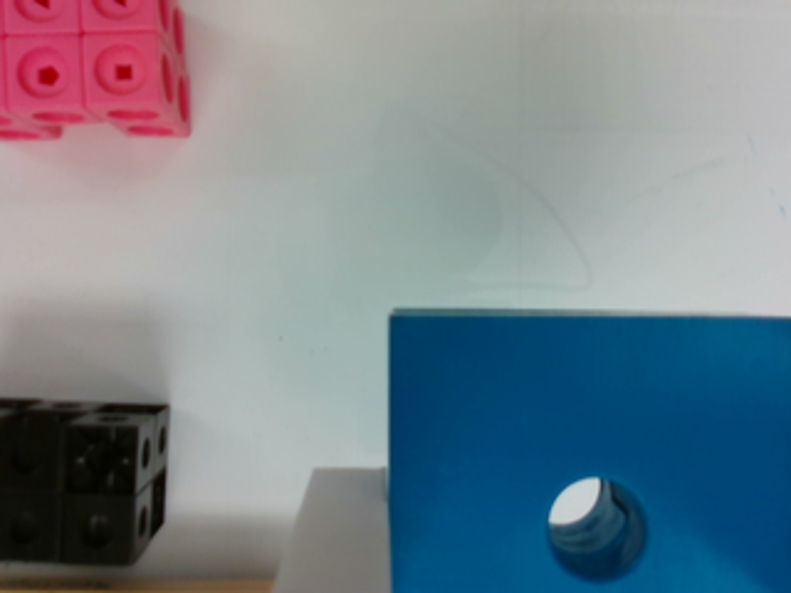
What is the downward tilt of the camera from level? 86°
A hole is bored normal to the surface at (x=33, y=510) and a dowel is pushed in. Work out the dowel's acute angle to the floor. 84°
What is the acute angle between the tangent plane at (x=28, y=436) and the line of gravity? 82°
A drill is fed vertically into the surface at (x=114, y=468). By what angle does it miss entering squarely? 9°
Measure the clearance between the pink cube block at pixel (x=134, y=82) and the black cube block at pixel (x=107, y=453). 80 mm
